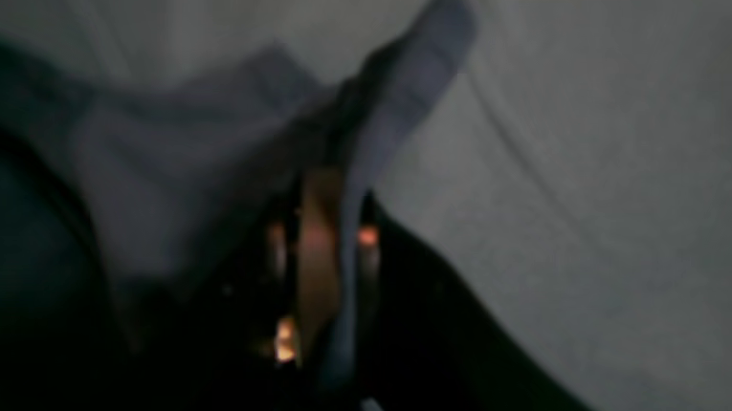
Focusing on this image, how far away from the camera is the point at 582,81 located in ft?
0.598

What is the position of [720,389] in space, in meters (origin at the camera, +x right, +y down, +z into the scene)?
(0.106, 0.055, 0.159)

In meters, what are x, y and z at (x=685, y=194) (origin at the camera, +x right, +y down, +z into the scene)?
(0.099, -0.003, 0.170)

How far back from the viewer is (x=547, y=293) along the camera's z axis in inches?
6.90

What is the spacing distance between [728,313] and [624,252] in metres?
0.033

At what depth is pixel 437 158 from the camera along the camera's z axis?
0.628 feet

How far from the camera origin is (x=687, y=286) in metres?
0.166

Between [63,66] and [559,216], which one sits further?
[63,66]

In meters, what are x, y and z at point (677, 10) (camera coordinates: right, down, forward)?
(0.100, -0.063, 0.178)

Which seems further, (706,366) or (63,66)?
(63,66)

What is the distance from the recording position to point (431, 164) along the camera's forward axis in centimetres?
19.2

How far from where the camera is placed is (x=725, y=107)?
0.170 meters

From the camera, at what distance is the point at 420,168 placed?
193 mm

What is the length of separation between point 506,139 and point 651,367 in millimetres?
86

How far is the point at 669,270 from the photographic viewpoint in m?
0.167

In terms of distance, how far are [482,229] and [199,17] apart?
0.152 metres

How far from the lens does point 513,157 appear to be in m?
0.185

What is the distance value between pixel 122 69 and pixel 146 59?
14 mm

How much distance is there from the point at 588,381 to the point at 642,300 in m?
0.031

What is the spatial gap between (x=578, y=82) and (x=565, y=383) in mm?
100

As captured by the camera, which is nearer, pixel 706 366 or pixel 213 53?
pixel 706 366
